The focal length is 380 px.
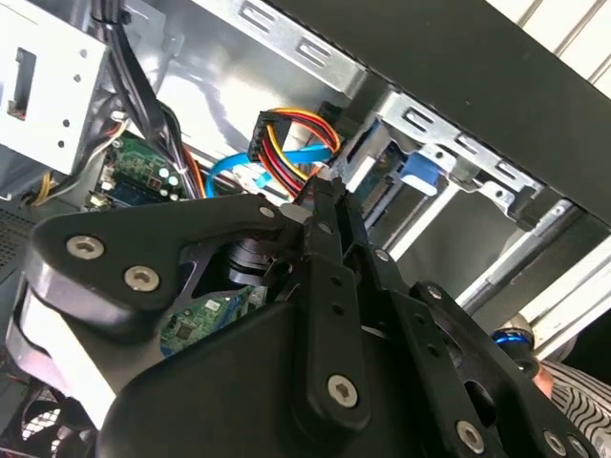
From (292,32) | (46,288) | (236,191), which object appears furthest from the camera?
(236,191)

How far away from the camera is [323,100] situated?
0.995ft

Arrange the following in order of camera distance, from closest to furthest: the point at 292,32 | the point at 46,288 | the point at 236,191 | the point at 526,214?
the point at 46,288 → the point at 292,32 → the point at 526,214 → the point at 236,191

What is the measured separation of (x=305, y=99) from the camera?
1.003ft

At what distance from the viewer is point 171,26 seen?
0.226 meters

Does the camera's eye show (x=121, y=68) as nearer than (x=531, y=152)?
No

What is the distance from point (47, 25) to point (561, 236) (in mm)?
223

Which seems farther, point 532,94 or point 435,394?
point 532,94

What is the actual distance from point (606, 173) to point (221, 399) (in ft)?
0.556

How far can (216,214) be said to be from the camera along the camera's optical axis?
99mm

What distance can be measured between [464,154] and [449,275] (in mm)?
108

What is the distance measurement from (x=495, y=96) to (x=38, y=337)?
0.151 m

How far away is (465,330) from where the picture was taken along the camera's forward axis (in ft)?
0.349

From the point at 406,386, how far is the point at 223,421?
0.041m

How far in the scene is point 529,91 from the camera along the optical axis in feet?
0.439

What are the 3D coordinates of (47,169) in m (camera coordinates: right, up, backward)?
(-0.144, 0.033, -0.211)

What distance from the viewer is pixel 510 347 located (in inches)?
15.82

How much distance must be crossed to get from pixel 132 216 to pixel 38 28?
105 mm

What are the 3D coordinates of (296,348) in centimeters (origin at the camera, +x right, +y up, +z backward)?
(-0.1, -2.4, -7.4)

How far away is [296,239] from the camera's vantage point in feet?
0.376

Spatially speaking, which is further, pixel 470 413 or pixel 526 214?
pixel 526 214

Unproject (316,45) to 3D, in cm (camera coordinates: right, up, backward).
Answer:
(0.4, 6.3, -13.0)

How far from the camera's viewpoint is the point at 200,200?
10.0 cm
